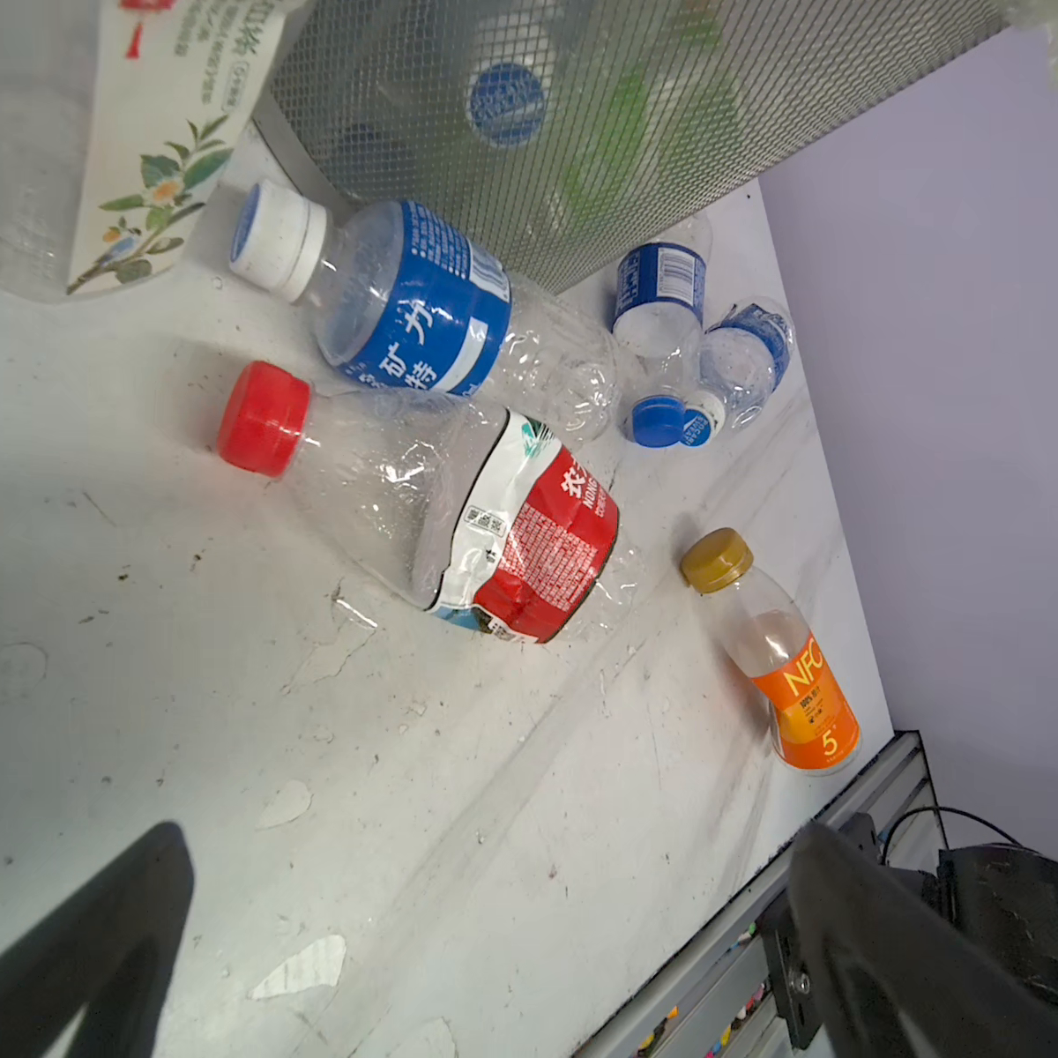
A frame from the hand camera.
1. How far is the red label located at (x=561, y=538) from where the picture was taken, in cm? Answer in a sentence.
The distance between the lens and the red label located at (x=561, y=538) is 22.8 cm.
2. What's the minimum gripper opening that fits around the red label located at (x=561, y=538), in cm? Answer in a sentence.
A grasp on the red label located at (x=561, y=538) requires a jaw opening of about 3.8 cm.
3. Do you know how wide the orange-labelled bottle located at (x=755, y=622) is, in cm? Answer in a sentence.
To grasp the orange-labelled bottle located at (x=755, y=622), the gripper must open about 4.9 cm.
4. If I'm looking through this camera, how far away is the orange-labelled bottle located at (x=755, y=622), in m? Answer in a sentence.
The camera sees the orange-labelled bottle located at (x=755, y=622) at a depth of 0.355 m.
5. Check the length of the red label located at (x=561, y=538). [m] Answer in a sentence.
In real life, the red label located at (x=561, y=538) is about 0.066 m long.
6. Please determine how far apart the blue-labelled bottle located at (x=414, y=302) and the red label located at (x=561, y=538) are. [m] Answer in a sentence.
Going straight from the blue-labelled bottle located at (x=414, y=302) to the red label located at (x=561, y=538) covers 0.095 m.
